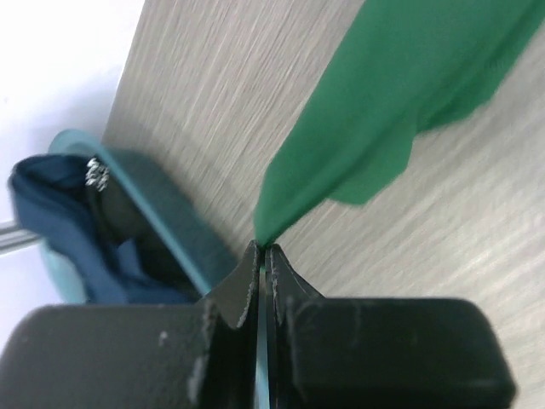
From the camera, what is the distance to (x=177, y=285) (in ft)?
1.041

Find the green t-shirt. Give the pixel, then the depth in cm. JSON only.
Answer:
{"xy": [383, 112], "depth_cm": 21.6}

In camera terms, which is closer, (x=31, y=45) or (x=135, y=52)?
(x=31, y=45)

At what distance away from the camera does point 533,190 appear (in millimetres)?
189

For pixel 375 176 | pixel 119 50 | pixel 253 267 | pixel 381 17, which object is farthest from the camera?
pixel 119 50

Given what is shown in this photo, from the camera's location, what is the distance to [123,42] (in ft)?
1.156

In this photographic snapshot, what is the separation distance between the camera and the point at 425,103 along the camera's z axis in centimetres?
20.6

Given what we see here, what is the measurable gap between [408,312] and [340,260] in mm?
245

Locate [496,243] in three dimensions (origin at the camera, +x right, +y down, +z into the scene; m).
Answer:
(0.139, 0.023, 0.205)

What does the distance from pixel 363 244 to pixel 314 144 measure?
88 mm

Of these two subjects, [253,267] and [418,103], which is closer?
[253,267]

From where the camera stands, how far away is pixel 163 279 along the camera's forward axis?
0.318 metres

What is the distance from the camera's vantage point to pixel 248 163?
305mm

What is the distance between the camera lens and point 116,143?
42.0 centimetres

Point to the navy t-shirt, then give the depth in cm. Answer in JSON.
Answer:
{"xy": [51, 221], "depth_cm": 31.2}

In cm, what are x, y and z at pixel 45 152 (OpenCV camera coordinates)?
(-27.1, -6.5, 39.4)

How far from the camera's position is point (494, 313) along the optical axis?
0.706 ft

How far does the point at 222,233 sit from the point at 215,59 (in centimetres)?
16.7

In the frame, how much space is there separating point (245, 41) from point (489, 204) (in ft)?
0.719
